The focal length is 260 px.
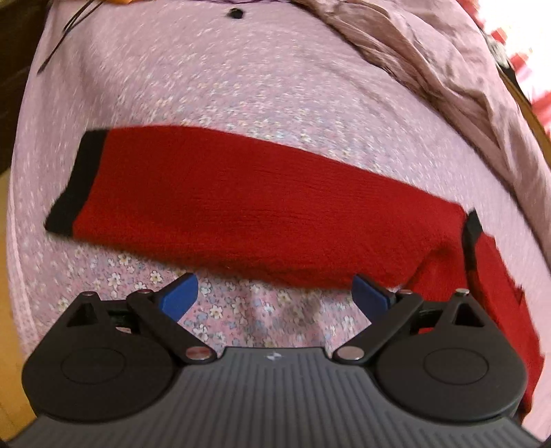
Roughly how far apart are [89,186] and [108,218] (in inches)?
1.50

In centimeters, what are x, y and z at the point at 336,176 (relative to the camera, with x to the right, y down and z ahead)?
(5.6, -3.5, 22.5)

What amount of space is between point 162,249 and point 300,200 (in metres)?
0.11

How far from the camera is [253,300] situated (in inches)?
6.56

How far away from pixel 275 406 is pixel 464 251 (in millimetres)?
301

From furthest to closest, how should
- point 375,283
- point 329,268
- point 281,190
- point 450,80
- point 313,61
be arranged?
point 450,80 → point 313,61 → point 281,190 → point 329,268 → point 375,283

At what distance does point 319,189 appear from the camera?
20.8 cm

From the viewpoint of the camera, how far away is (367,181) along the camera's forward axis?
0.788 feet

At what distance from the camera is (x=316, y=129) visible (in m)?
0.27

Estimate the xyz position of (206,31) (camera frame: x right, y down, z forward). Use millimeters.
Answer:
(-105, -282, 310)

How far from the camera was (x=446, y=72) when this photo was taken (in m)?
0.45

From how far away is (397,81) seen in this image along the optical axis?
1.627 feet

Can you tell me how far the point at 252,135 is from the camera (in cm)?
23.1

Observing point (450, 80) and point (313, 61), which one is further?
point (450, 80)

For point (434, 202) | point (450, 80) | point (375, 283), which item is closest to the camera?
point (375, 283)

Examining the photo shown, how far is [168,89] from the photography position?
8.93 inches

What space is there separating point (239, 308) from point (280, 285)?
0.106ft

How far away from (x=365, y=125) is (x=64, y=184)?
35.3 centimetres

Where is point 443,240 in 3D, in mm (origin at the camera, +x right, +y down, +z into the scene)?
(169, 25, 218)

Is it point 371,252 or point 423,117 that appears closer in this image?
point 371,252

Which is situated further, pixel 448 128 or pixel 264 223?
pixel 448 128

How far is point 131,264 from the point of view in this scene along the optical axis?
160 millimetres

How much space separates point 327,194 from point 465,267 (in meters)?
0.20
